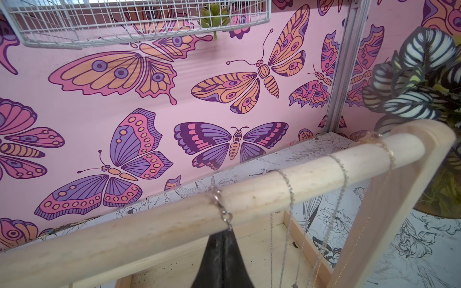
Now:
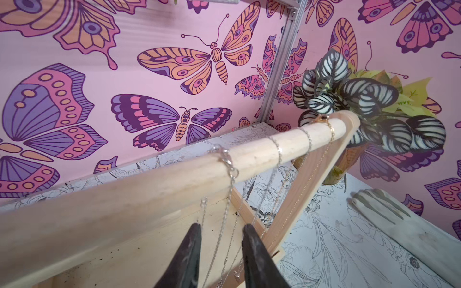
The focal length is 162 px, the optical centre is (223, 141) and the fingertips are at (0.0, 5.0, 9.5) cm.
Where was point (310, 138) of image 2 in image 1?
[344, 169]
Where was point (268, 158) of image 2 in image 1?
[273, 198]
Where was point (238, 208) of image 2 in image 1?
[296, 238]
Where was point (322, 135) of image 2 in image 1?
[369, 161]
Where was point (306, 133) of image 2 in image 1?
[337, 161]
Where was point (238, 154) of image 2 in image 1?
[232, 195]
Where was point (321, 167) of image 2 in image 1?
[392, 202]
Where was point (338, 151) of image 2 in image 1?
[418, 179]
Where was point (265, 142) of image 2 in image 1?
[273, 177]
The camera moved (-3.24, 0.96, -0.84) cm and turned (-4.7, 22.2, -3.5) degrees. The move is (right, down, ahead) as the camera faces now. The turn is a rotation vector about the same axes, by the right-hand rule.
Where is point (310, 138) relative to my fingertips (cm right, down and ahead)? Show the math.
In image 1: (344, 169)
Lens distortion: small
With the camera's turn undone = (344, 169) rotated by (4.7, -22.2, 3.5) degrees = (263, 156)
Shift in x = 263 − 310 = -47 px
Pixels from centre = 263 − 223 = 40 px
Depth = (focal length × move right − pixels from centre × move ahead) ÷ shift = (162 × (-3.24) − 40 × (-0.84)) ÷ (-47) = (-524.88 − (-33.6)) ÷ (-47) = -491.28 ÷ (-47) = 10.5 cm
Right of the camera = (x − centre x) × depth ÷ focal length = (310 − 223) × 10.5 ÷ 162 = 5.6 cm
Down from the camera = (y − centre y) × depth ÷ focal length = (138 − 141) × 10.5 ÷ 162 = -0.2 cm
From the fingertips = (right, down, depth) − fingertips = (5.6, -0.2, 10.5) − (0.0, 5.0, 9.5) = (5.6, -5.2, 1.0) cm
Between the fingers? no
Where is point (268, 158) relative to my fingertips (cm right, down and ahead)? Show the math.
In image 1: (273, 198)
Lens distortion: small
With the camera's turn undone = (273, 198) rotated by (4.7, -22.2, 3.5) degrees = (205, 182)
Shift in x = 205 − 268 = -63 px
Pixels from centre = 205 − 223 = -18 px
Depth = (focal length × move right − pixels from centre × move ahead) ÷ shift = (162 × (-3.24) − (-18) × (-0.84)) ÷ (-63) = (-524.88 − 15.12) ÷ (-63) = -540 ÷ (-63) = 8.6 cm
Right of the camera = (x − centre x) × depth ÷ focal length = (268 − 223) × 8.6 ÷ 162 = 2.4 cm
Down from the camera = (y − centre y) × depth ÷ focal length = (158 − 141) × 8.6 ÷ 162 = 0.9 cm
From the fingertips = (right, down, depth) − fingertips = (2.4, 0.9, 8.6) − (0.0, 5.0, 9.5) = (2.4, -4.1, -0.9) cm
Between the fingers? no
